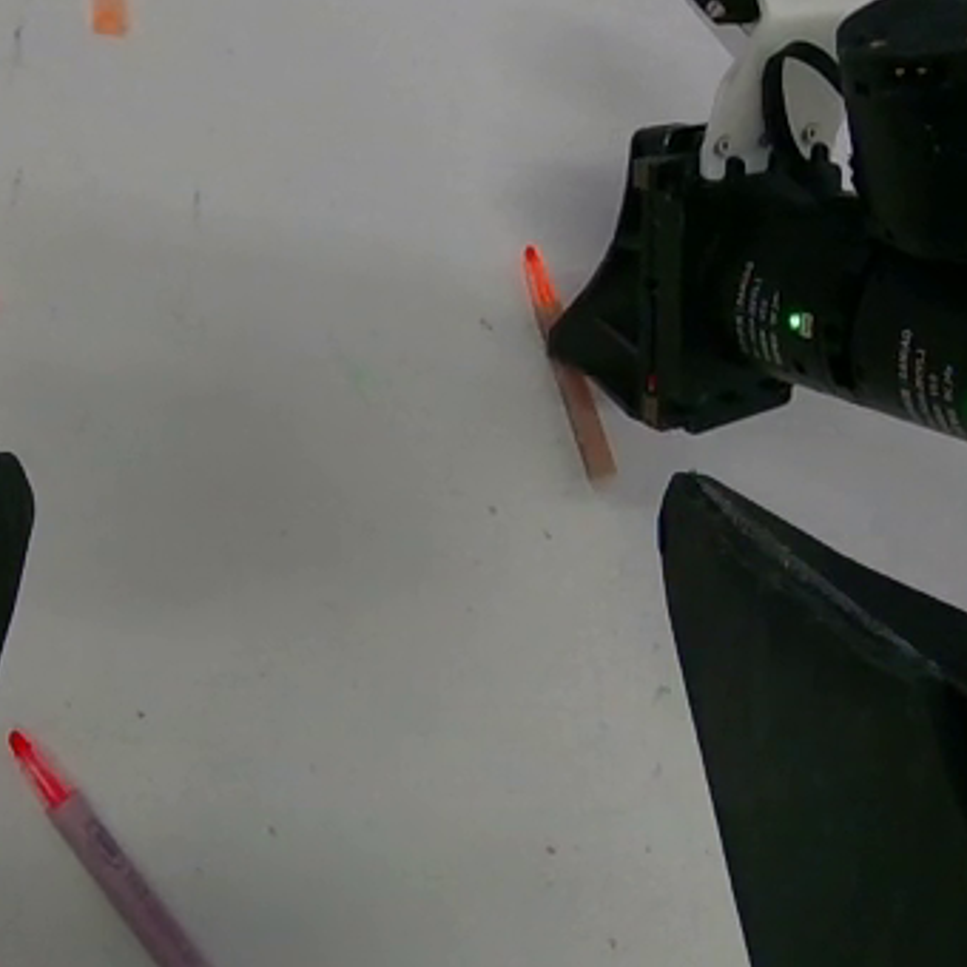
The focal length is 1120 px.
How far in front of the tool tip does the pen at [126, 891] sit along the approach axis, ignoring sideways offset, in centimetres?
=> 0.9
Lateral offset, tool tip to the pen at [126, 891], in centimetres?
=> left by 7.4
